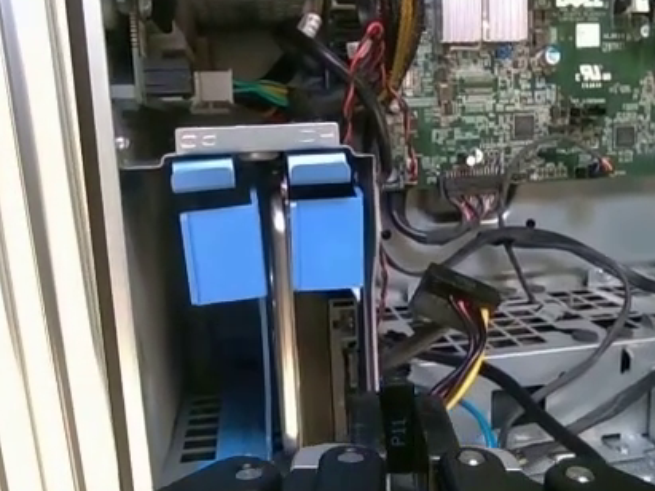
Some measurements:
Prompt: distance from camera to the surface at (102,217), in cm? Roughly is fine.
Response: Approx. 16cm

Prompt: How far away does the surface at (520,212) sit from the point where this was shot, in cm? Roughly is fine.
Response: Approx. 35cm

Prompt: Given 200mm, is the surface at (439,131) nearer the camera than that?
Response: No

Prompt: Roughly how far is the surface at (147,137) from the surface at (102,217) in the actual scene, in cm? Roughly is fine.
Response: Approx. 3cm

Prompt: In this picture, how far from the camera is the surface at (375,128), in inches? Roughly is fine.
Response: Approx. 9in

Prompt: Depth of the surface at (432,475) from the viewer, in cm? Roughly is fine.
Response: Approx. 12cm

